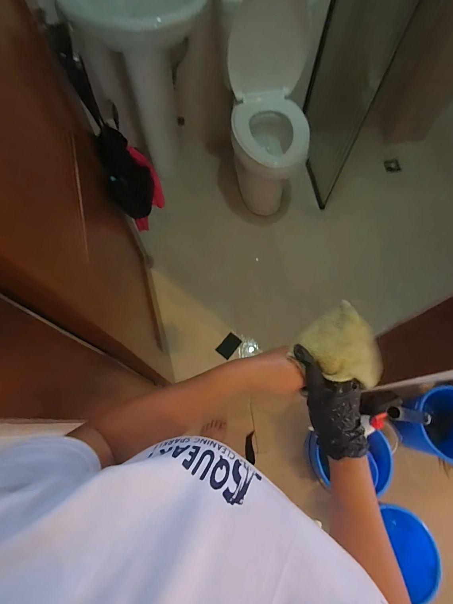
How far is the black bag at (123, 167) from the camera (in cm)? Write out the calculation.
Edge pixels: (106, 124), (138, 219)
Physical span ≈ 30.5 cm
Span in the image = sqrt((138 - 106)^2 + (219 - 124)^2) = 100 px
Focal length ≈ 300 px
Distance from the camera = focal length * physical span / span in the image = 300 * 30.5 / 100 = 91.5 cm
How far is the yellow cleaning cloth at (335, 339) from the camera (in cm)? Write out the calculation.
Edge pixels: (313, 322), (369, 390)
Physical span ≈ 10.8 cm
Span in the image = sqrt((369 - 313)^2 + (390 - 322)^2) = 88 px
Distance from the camera = focal length * physical span / span in the image = 300 * 10.8 / 88 = 36.8 cm
